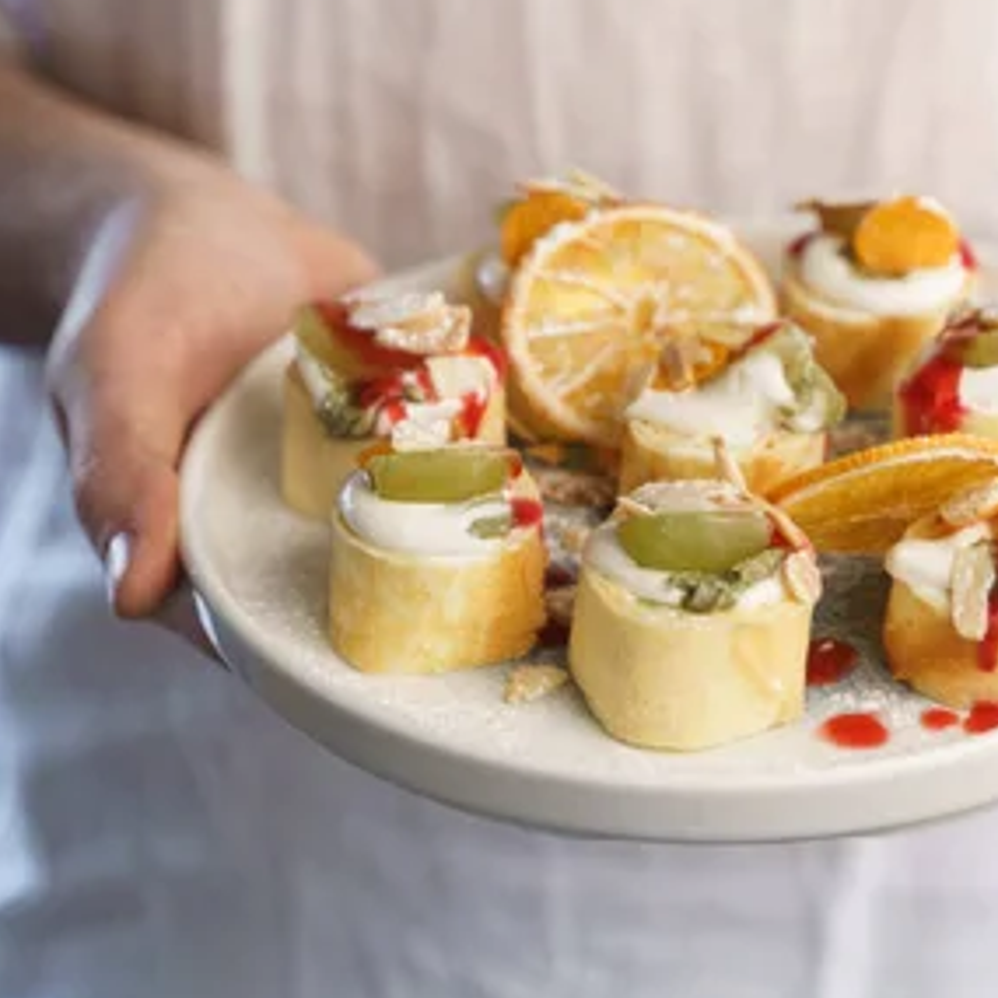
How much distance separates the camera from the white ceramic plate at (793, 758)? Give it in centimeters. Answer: Looks like 79 centimeters.
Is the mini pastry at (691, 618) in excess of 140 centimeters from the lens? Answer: No.
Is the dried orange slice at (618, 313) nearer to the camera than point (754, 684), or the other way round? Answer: Point (754, 684), it seems.
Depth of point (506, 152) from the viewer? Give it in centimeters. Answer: Point (506, 152) sits about 97 centimeters away.
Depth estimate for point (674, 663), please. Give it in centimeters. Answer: 79 centimeters or so.
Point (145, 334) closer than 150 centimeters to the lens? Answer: Yes.
